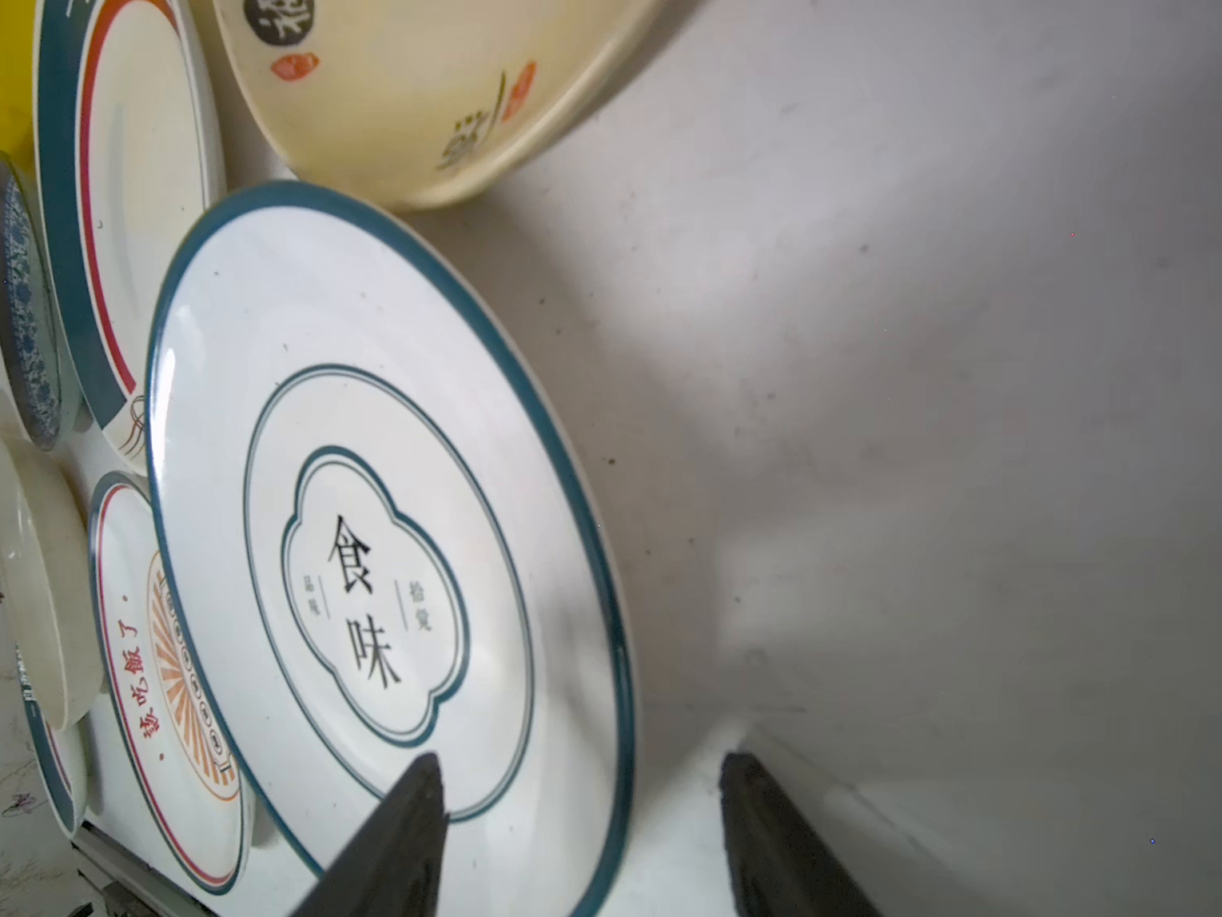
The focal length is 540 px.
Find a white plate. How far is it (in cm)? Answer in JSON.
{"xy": [181, 754], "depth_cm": 27.5}
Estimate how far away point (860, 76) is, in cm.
6.8
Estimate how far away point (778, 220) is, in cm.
7.6
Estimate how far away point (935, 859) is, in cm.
7.8
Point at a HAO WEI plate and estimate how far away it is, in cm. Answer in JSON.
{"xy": [388, 557], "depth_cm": 14.2}
